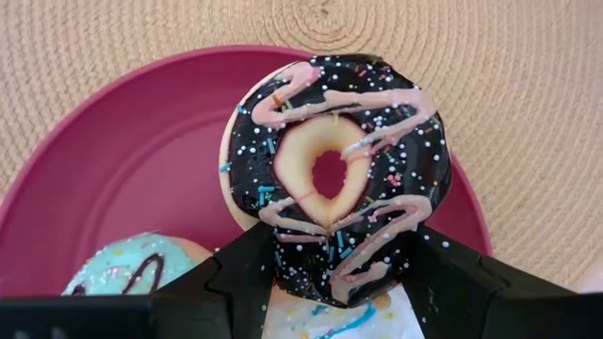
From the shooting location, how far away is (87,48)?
14.4 cm

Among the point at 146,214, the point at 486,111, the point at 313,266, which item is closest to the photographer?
the point at 313,266

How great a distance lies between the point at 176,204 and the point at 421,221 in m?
0.103

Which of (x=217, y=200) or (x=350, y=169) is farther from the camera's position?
(x=217, y=200)

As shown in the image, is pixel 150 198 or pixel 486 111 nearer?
pixel 150 198

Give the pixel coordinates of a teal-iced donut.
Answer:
(127, 266)

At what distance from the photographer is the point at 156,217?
5.28 inches

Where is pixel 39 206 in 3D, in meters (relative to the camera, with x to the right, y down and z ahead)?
(-0.108, 0.014, 0.123)

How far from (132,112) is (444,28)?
0.157 m

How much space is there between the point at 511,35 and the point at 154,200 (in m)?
0.196

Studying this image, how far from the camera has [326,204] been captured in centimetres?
9.3

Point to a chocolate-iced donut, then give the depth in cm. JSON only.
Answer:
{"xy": [341, 174], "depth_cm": 9.9}

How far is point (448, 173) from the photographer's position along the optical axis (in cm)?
8.7

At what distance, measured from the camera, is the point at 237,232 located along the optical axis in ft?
0.448

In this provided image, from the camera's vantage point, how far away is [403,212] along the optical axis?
3.32 inches

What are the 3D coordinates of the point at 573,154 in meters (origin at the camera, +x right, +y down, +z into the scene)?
(0.141, -0.009, 0.158)

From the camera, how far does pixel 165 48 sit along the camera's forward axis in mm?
146

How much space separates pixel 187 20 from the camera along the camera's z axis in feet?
0.485

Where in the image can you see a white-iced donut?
(325, 318)

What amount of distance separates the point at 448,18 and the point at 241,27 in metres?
0.106
